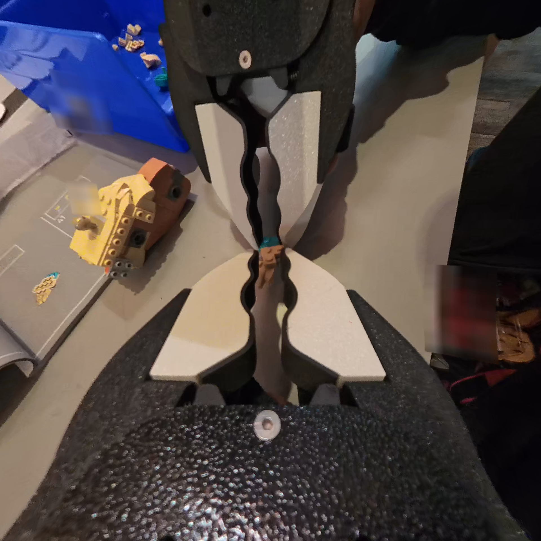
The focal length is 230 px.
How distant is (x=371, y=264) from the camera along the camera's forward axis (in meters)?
0.17

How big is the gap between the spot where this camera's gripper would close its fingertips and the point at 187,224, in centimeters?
10.9

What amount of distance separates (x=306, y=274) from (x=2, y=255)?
0.32m

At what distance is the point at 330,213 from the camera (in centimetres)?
19.3

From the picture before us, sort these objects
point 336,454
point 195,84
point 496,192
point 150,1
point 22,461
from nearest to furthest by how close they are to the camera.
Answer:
1. point 336,454
2. point 195,84
3. point 22,461
4. point 496,192
5. point 150,1

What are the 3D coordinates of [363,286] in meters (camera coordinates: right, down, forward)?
(0.069, 0.012, 0.168)

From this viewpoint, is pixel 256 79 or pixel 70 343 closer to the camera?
pixel 256 79

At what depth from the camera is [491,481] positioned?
0.531 ft

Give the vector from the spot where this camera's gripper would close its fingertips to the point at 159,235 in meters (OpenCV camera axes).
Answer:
(-0.099, -0.021, 0.061)

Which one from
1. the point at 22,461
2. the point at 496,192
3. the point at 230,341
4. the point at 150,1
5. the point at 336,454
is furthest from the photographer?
the point at 150,1

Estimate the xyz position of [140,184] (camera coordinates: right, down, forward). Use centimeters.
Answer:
(-9.7, -6.4, 17.0)

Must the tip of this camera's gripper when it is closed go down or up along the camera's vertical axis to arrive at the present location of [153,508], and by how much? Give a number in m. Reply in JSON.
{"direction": "down", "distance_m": 0.051}

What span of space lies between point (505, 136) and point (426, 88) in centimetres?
8.6

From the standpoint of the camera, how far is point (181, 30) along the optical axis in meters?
0.10

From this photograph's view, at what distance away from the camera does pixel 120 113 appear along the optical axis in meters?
0.23

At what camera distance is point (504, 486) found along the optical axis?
15.4cm

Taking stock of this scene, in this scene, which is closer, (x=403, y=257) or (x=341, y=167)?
(x=403, y=257)

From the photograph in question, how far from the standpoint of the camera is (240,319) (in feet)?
0.26

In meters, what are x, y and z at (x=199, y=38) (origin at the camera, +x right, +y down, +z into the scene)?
(-0.032, -0.104, 0.102)

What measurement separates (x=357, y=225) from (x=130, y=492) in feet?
0.62

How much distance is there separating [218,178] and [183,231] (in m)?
0.09

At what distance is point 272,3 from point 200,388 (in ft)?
0.46

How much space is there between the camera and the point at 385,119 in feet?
0.72

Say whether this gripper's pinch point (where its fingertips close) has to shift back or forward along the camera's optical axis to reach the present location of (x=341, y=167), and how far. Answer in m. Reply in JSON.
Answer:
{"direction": "forward", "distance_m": 0.065}

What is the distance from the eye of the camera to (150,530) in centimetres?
3.6

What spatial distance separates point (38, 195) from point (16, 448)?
0.25 metres

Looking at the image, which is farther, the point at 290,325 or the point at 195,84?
the point at 195,84
